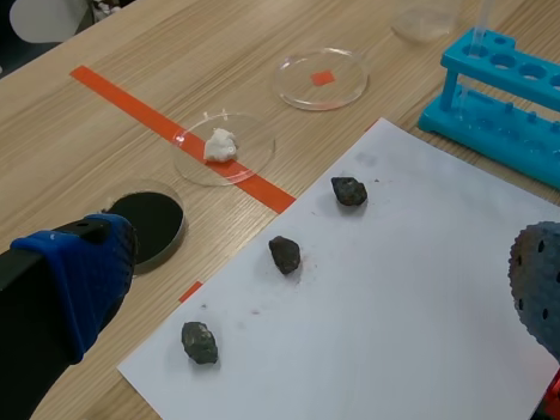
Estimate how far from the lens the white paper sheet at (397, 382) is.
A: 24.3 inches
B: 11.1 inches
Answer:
B: 11.1 inches
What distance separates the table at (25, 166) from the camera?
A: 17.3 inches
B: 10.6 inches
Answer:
A: 17.3 inches
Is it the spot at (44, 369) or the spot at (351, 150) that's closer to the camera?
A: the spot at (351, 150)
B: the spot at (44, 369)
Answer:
B: the spot at (44, 369)
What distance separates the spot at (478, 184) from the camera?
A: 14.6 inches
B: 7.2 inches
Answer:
A: 14.6 inches
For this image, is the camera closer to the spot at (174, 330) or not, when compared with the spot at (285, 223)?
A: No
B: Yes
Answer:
B: Yes
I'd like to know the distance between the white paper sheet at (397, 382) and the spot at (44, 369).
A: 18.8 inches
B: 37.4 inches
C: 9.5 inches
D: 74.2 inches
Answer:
C: 9.5 inches
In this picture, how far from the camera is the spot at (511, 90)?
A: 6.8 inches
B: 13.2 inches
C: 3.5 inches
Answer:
B: 13.2 inches
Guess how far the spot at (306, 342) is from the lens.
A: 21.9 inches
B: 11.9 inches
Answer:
B: 11.9 inches
